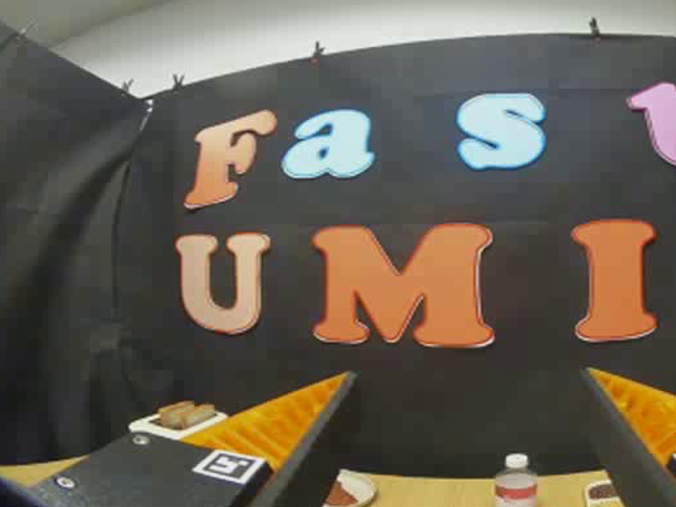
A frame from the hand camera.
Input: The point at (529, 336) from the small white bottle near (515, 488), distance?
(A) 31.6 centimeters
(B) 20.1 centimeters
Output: (A) 31.6 centimeters
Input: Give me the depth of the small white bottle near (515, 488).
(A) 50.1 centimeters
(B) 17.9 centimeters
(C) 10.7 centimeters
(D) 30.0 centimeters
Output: (A) 50.1 centimeters
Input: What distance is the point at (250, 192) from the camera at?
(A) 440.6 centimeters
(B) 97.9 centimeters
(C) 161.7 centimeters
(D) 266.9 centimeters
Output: (B) 97.9 centimeters
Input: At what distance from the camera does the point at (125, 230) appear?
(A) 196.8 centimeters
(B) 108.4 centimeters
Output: (B) 108.4 centimeters
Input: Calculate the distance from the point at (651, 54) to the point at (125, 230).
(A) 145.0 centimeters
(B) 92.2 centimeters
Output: (A) 145.0 centimeters
